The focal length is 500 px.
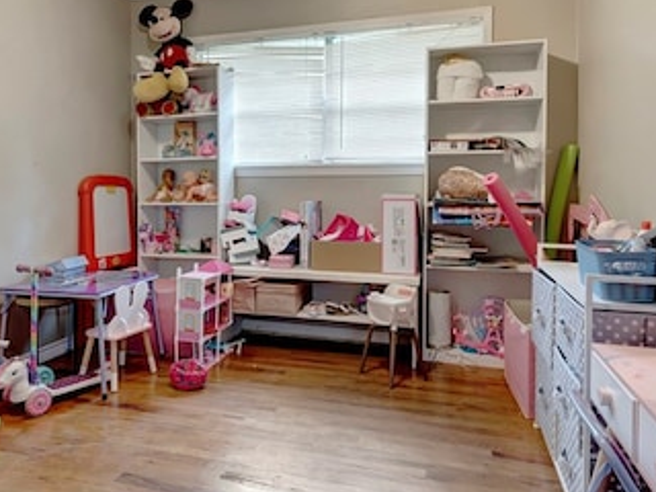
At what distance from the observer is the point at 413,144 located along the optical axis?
3.51 m

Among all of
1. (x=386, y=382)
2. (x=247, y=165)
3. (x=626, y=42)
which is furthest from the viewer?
(x=247, y=165)

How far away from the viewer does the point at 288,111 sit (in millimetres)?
3684

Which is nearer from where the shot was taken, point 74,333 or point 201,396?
point 201,396

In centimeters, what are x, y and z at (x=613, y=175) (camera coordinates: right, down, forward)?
(139, -37, 263)

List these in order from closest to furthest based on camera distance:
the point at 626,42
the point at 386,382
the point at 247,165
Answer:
the point at 626,42 → the point at 386,382 → the point at 247,165

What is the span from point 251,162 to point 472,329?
1.94 meters

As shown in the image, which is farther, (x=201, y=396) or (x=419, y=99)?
(x=419, y=99)

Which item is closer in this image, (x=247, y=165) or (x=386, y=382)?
(x=386, y=382)

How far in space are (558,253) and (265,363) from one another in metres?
1.94

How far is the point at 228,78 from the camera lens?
11.7 ft

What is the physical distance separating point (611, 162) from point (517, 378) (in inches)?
47.3

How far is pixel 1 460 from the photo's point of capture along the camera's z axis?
2100 millimetres

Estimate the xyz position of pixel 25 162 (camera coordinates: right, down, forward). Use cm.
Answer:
(-191, -53, 293)

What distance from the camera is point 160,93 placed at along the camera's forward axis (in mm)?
3496

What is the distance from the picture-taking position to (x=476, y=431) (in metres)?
2.54

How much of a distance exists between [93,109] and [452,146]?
2.57m

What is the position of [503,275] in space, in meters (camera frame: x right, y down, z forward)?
(1.12, 0.17, 3.49)

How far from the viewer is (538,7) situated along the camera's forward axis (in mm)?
3246

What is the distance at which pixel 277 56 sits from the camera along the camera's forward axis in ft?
11.9

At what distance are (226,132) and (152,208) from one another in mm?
877

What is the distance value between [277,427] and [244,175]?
6.40ft

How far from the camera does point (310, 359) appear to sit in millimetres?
3505
